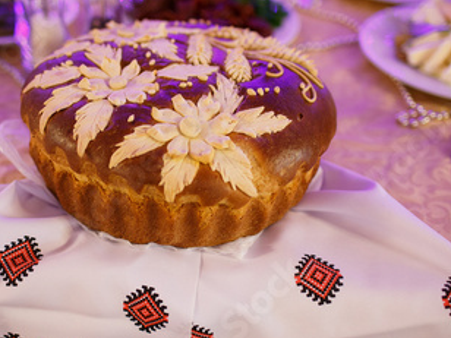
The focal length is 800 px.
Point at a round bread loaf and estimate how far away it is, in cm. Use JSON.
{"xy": [177, 129], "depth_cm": 67.2}
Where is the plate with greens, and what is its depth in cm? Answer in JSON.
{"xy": [214, 3], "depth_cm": 98.6}
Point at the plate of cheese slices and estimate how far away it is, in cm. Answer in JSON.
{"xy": [445, 51], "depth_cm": 92.6}
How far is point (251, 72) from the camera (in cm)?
73.1
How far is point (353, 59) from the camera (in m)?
0.997
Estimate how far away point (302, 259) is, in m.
0.714
